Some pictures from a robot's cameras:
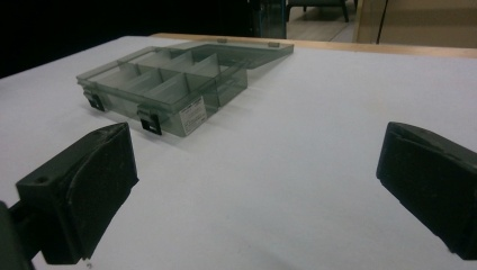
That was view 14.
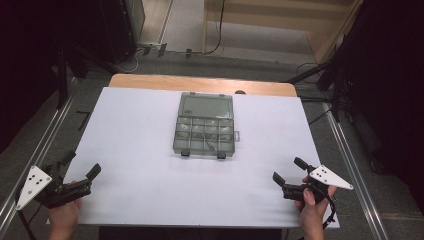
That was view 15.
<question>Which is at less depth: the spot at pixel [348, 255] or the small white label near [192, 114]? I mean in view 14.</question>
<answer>the spot at pixel [348, 255]</answer>
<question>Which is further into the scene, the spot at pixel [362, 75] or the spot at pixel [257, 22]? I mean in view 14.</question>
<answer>the spot at pixel [257, 22]</answer>
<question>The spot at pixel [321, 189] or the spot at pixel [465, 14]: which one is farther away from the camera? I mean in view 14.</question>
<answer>the spot at pixel [465, 14]</answer>
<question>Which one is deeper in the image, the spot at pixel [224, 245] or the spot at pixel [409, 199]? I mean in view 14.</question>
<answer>the spot at pixel [224, 245]</answer>
